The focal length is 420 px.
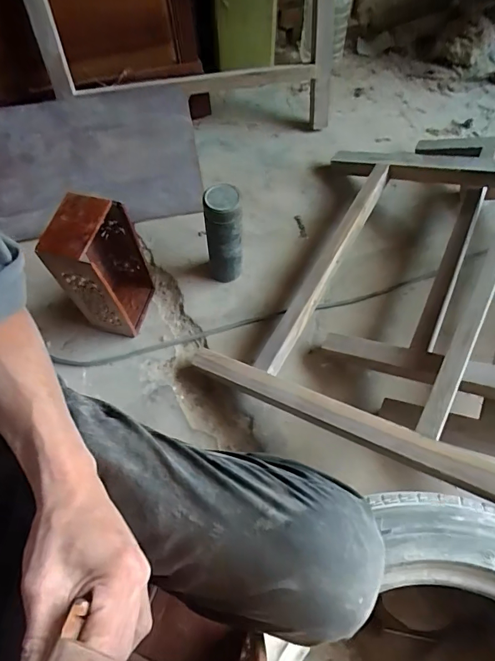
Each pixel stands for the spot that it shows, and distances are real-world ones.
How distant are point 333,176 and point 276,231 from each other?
21.4 cm

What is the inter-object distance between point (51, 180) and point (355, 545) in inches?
39.33

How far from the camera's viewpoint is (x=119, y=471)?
0.348 meters

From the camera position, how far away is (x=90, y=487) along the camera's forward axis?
310 millimetres

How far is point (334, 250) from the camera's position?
0.825 meters

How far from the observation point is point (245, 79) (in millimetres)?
1067

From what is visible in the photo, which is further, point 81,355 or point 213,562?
point 81,355

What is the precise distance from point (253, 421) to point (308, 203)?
542 millimetres

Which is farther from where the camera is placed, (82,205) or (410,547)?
(82,205)

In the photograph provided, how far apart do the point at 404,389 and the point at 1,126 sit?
39.22 inches

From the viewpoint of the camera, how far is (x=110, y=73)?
1.026 m

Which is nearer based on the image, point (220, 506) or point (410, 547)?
point (220, 506)

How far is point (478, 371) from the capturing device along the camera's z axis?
2.224ft

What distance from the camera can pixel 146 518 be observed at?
33.0 cm

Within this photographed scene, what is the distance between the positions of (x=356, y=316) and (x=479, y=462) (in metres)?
0.381

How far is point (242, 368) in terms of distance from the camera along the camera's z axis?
74.9 centimetres

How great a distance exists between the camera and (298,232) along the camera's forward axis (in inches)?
38.27

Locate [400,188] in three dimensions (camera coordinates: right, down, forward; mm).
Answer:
(391, -363, 1080)

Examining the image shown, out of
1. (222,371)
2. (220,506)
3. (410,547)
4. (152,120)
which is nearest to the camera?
(220,506)

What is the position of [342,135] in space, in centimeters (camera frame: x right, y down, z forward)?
(24.3, -49.7, 108.3)

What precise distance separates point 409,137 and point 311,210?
453 millimetres

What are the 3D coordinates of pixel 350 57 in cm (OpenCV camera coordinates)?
(34.5, -91.4, 142.2)

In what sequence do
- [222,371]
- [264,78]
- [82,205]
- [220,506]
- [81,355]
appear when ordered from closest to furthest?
[220,506]
[82,205]
[222,371]
[81,355]
[264,78]
